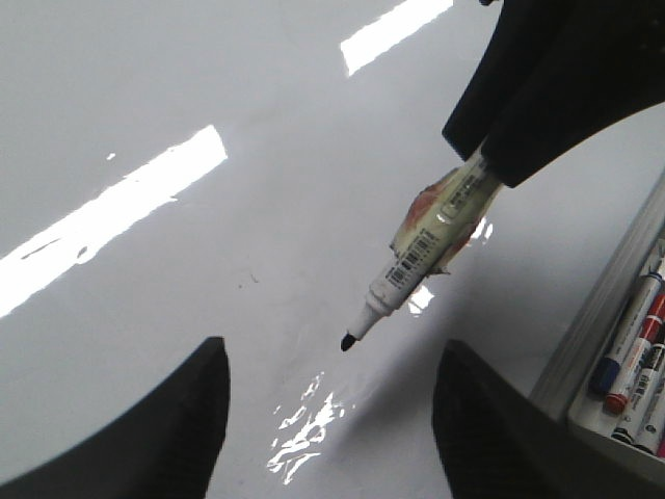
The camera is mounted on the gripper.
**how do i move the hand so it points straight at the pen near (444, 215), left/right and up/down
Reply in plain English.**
Aligning the claw with the pen near (444, 215) in the gripper's own frame takes 40 mm right and 14 mm up.

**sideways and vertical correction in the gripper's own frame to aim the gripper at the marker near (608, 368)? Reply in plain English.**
The sideways and vertical offset from the gripper's axis to the marker near (608, 368) is 250 mm right and 206 mm down.

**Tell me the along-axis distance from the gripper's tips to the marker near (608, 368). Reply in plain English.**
The forward distance from the fingertips along the gripper's axis to the marker near (608, 368) is 288 mm.

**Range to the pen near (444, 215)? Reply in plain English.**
The estimated depth of the pen near (444, 215) from the camera is 177 mm.

